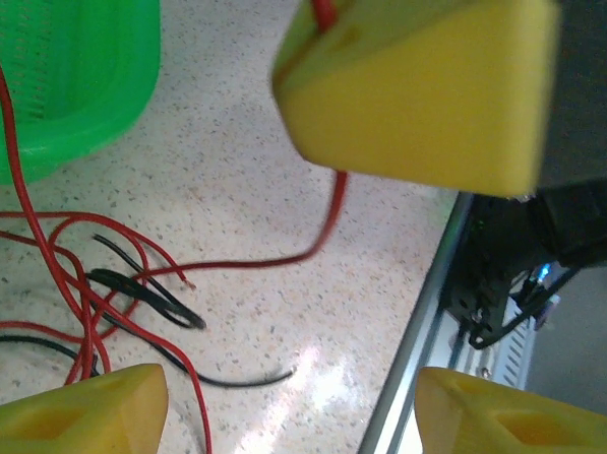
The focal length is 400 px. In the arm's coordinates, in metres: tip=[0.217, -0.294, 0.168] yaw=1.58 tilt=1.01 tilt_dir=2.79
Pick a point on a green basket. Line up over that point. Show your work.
Green basket: at (79, 60)
Where the gripper would land: (154, 409)
Error right in the picture ≈ -0.082 m
Error up in the picture ≈ 0.199 m
Picture right, in the arm's axes = (cos(yaw), sin(yaw)) = (cos(1.58), sin(1.58)) = (-0.009, 1.000)
Picture up, in the arm's axes = (-sin(yaw), cos(yaw)) = (-1.000, -0.009)
Move = error right * picture right + error up * picture up = -0.082 * (-0.009, 1.000) + 0.199 * (-1.000, -0.009) = (-0.198, -0.084) m
Goal = tip + move = (0.217, -0.294) + (-0.198, -0.084) = (0.019, -0.378) m
Length of the move = sqrt((-0.198)^2 + (-0.084)^2) = 0.215 m
Lined up to begin with (within 0.02 m)? 0.215 >= 0.02, so no
